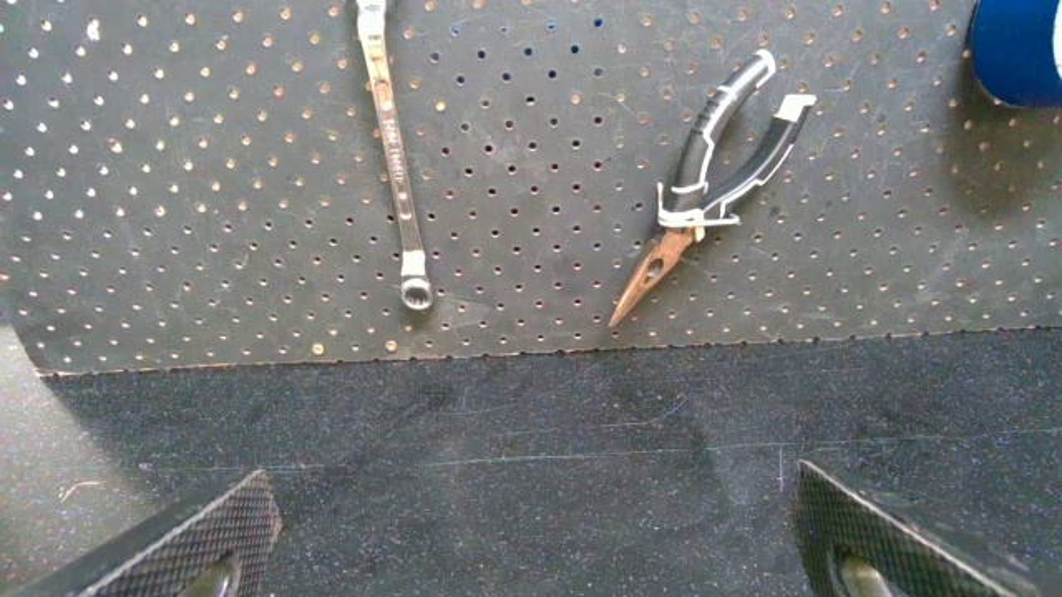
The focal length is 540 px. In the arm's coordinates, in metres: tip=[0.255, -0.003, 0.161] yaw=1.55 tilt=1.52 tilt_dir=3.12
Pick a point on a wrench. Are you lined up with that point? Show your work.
Wrench: pixel (390, 151)
Where the gripper would land, going straight down: below the picture
Error right in the picture ≈ -0.088 m
Error up in the picture ≈ 0.234 m
Picture right, in the arm's axes = (cos(yaw), sin(yaw)) = (cos(1.55), sin(1.55)) = (0.021, 1.000)
Picture up, in the arm's axes = (-sin(yaw), cos(yaw)) = (-1.000, 0.021)
Move = error right * picture right + error up * picture up = -0.088 * (0.021, 1.000) + 0.234 * (-1.000, 0.021) = (-0.236, -0.083) m
Goal = tip + move = (0.255, -0.003) + (-0.236, -0.083) = (0.019, -0.086) m
Length of the move = sqrt((-0.236)^2 + (-0.083)^2) = 0.250 m
Lined up (within 0.02 m)? 0.250 >= 0.02, so no
